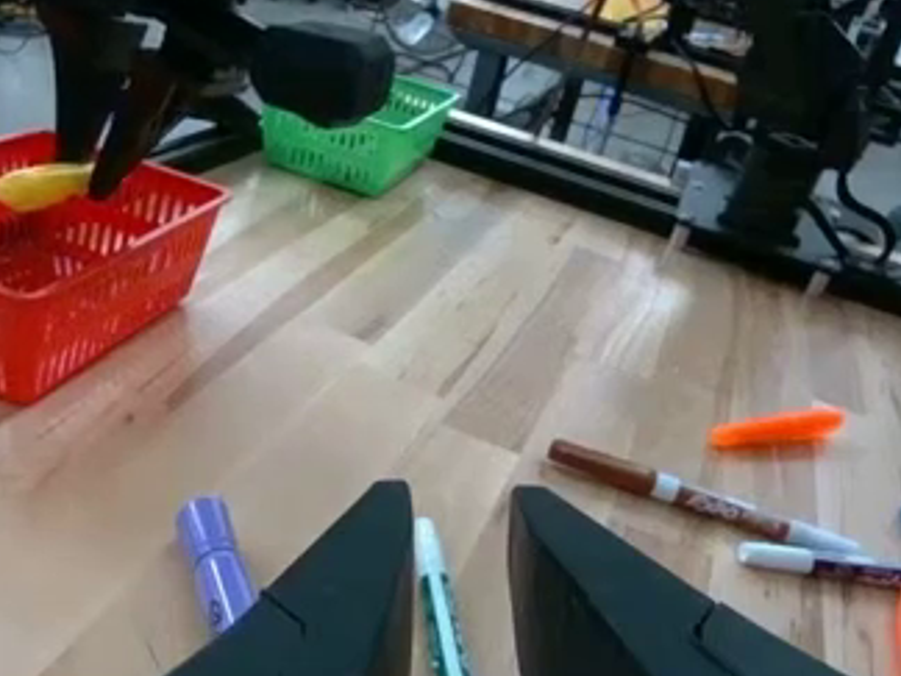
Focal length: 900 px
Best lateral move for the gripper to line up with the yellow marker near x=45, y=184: left.
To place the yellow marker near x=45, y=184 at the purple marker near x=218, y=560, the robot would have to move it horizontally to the right in the image.
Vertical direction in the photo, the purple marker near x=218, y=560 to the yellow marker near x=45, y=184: up.
